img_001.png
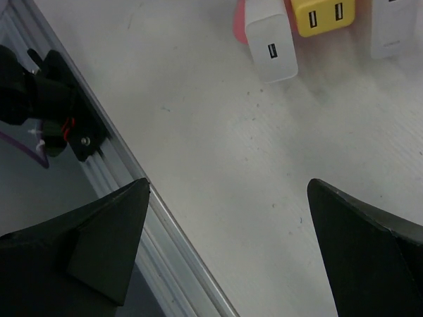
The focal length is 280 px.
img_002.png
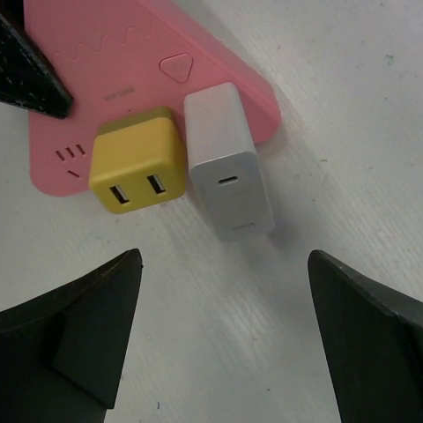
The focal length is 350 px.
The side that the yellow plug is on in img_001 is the right.
